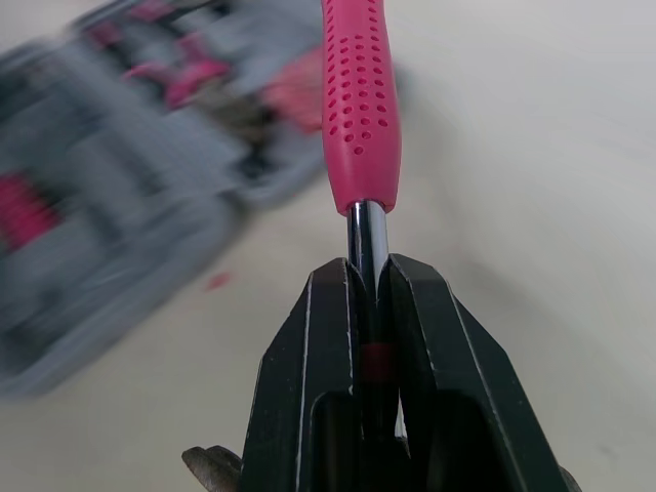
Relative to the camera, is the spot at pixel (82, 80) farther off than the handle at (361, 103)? Yes.
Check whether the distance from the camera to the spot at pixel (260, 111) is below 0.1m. No.
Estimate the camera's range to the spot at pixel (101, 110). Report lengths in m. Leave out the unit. 0.23
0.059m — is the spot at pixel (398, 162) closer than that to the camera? No.
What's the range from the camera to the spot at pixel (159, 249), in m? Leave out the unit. 0.19
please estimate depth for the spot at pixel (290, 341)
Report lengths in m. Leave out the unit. 0.06
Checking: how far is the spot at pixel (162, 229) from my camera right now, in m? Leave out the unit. 0.20
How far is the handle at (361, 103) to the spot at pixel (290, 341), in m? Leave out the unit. 0.07
